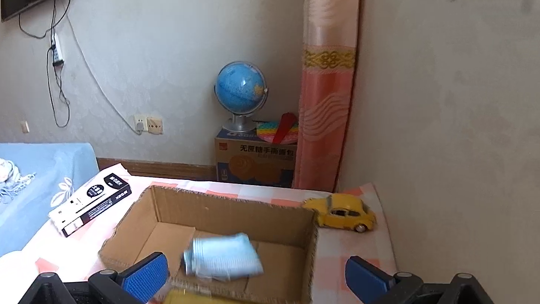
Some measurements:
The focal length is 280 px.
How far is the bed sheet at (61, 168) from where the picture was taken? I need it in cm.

Around 72.6 cm.

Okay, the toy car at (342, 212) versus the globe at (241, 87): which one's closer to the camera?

The toy car.

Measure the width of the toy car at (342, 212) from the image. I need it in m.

Around 0.052 m.

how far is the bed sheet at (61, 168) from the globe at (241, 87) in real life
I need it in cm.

Around 69.7 cm.

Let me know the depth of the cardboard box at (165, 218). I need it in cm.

Around 39.0 cm.

